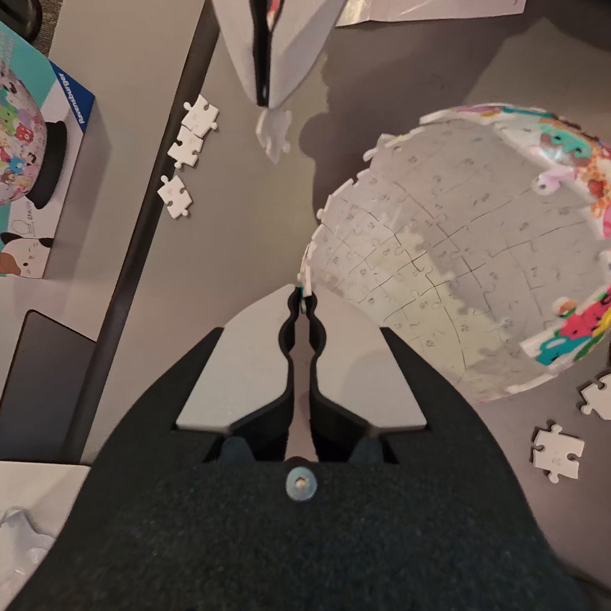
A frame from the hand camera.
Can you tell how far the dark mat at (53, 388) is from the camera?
That's 26.8 centimetres.
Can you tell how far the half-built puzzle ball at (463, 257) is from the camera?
That's 12.9 centimetres.
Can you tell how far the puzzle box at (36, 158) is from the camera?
That's 22.8 centimetres.
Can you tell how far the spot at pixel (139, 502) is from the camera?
That's 4.7 centimetres.
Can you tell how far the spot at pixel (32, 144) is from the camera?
That's 22.2 centimetres.
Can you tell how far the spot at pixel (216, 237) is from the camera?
That's 22.9 centimetres.
